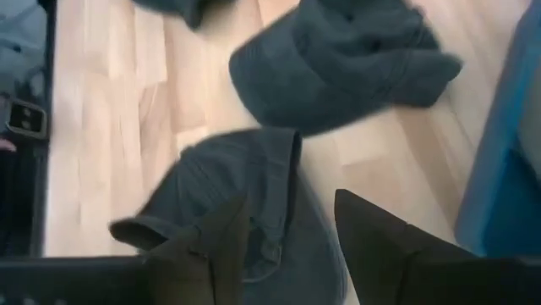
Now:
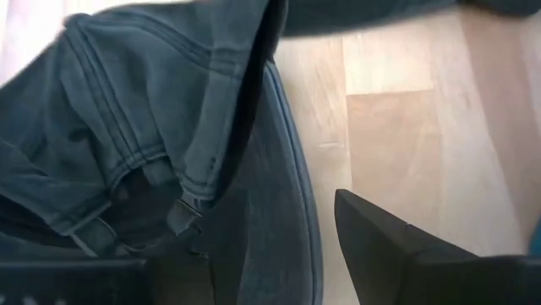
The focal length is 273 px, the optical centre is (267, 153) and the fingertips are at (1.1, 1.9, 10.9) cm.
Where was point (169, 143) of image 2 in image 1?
[253, 211]
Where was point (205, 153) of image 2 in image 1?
[276, 215]
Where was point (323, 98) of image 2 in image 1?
[329, 169]
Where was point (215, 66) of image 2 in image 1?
[270, 172]
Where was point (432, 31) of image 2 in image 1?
[382, 122]
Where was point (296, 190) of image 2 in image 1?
[324, 228]
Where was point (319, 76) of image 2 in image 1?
[324, 157]
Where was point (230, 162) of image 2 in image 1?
[288, 216]
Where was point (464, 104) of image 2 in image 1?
[406, 160]
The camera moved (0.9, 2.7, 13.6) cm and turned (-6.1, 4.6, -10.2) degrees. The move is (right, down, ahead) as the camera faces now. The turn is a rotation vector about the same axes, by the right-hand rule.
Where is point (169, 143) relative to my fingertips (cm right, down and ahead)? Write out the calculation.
In image 1: (253, 211)
Lens distortion: small
Without the rotation = (253, 211) rotated by (6.1, -4.6, 10.2) degrees = (224, 176)
Parallax in x = 224 - 169 = 55 px
Pixels from centre = 224 - 267 = -43 px
Depth = (focal length * move right - pixels from centre * move ahead) / parallax = (273 * 0.9 - (-43) * 13.6) / 55 = (245.7 - (-584.8)) / 55 = 830.5 / 55 = 15.1 cm
Right of the camera = (x - centre x) * depth / focal length = (169 - 267) * 15.1 / 273 = -5.4 cm
Down from the camera = (y - centre y) * depth / focal length = (143 - 153) * 15.1 / 273 = -0.6 cm
From the fingertips = (right, down, depth) - fingertips = (-5.4, -0.6, 15.1) - (1.1, 1.9, 10.9) = (-6.5, -2.5, 4.2) cm
Between the fingers? no
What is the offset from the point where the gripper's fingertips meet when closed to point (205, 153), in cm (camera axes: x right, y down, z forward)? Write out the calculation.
In image 1: (276, 215)
Lens distortion: small
Without the rotation = (276, 215) rotated by (6.1, -4.6, 10.2) degrees = (246, 184)
Parallax in x = 246 - 205 = 41 px
Pixels from centre = 246 - 267 = -21 px
Depth = (focal length * move right - pixels from centre * move ahead) / parallax = (273 * 0.9 - (-21) * 13.6) / 41 = (245.7 - (-285.6)) / 41 = 531.3 / 41 = 13.0 cm
Right of the camera = (x - centre x) * depth / focal length = (205 - 267) * 13.0 / 273 = -3.0 cm
Down from the camera = (y - centre y) * depth / focal length = (153 - 153) * 13.0 / 273 = 0.0 cm
From the fingertips = (right, down, depth) - fingertips = (-3.0, 0.0, 13.0) - (1.1, 1.9, 10.9) = (-4.1, -1.9, 2.1) cm
Between the fingers? no
